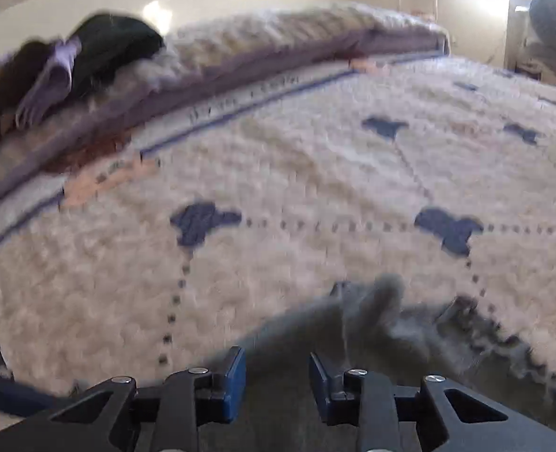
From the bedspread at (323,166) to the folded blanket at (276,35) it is 0.411 metres.
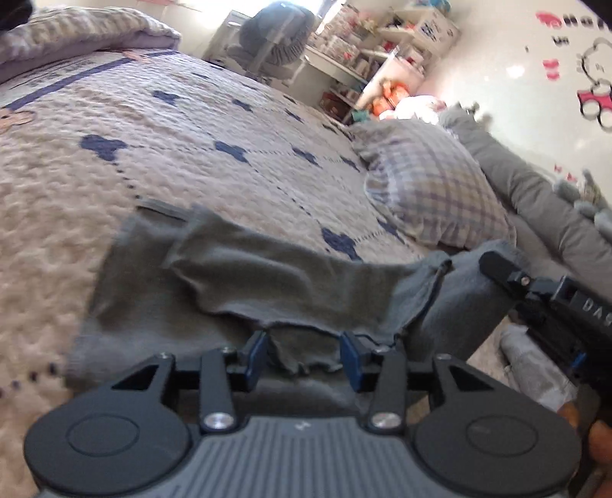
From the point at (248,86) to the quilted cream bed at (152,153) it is 0.715 metres.
